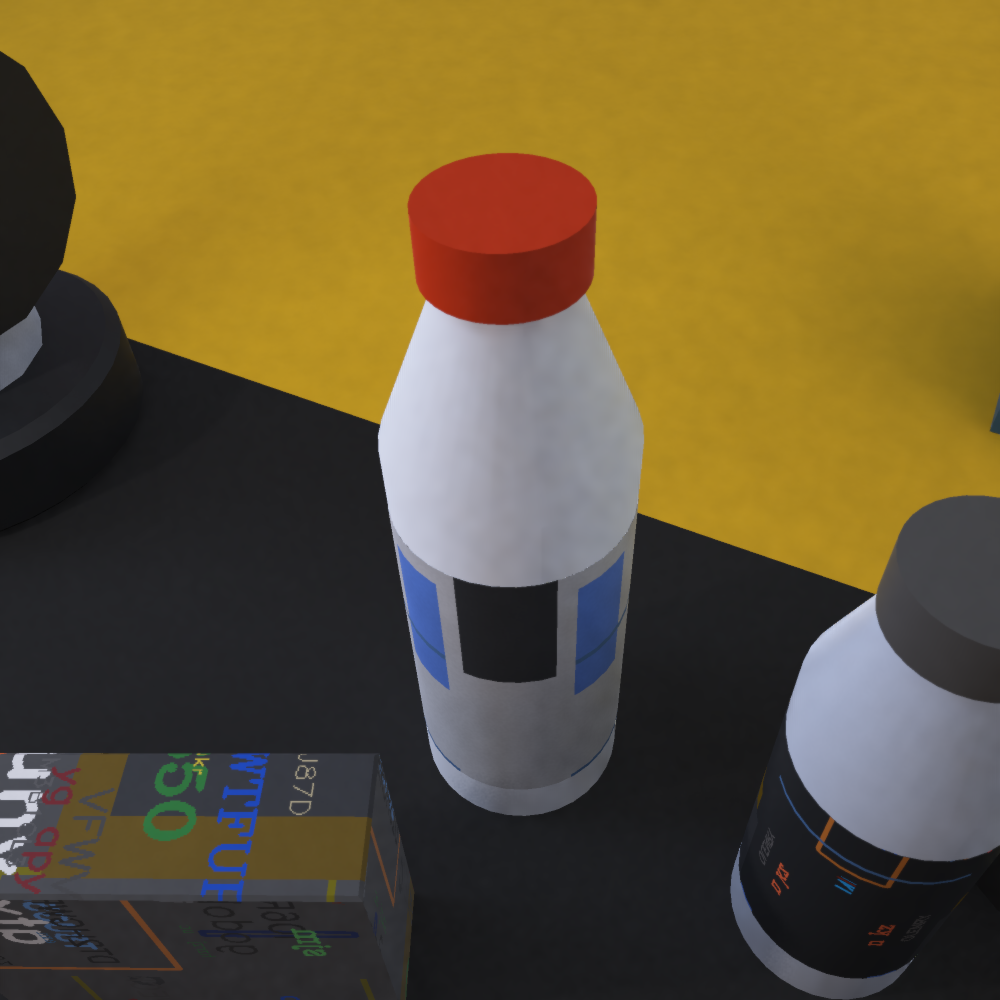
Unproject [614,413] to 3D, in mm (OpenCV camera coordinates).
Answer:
(21, -16, 178)

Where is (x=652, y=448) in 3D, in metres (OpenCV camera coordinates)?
(0.217, -0.073, 1.414)

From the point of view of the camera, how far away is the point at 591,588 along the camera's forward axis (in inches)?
7.75

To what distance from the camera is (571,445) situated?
172 mm

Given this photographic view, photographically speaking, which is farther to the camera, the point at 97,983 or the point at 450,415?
the point at 97,983

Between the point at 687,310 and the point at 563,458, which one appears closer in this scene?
the point at 563,458

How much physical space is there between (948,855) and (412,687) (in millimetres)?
157

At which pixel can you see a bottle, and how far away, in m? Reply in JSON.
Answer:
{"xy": [512, 484], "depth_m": 0.172}

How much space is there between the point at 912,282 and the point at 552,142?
776mm

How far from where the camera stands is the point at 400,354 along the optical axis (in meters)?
1.577

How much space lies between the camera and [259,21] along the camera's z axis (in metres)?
2.489

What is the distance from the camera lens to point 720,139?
2006mm

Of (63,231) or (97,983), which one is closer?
(97,983)

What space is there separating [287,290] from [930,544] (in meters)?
1.654

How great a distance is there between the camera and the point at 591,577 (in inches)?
7.64

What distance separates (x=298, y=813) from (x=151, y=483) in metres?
0.193

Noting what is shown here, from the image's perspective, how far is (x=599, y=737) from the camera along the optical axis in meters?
0.248

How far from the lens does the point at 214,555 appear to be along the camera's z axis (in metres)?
0.325
